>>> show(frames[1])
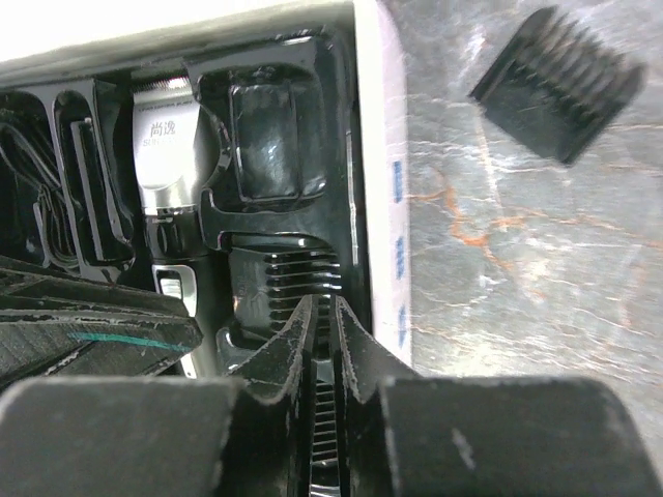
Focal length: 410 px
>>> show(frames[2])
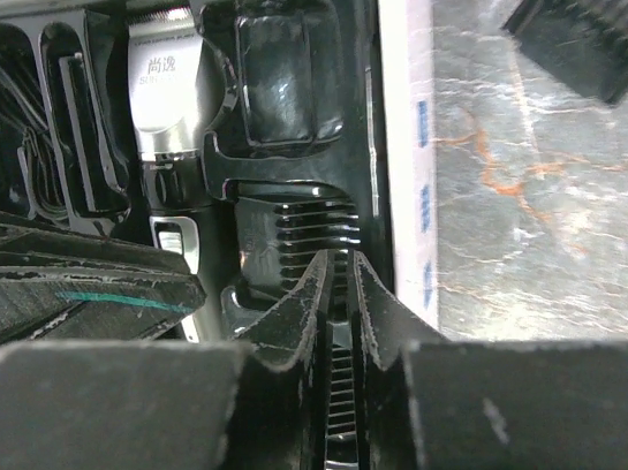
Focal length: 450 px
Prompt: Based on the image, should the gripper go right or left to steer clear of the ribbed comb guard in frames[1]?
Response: left

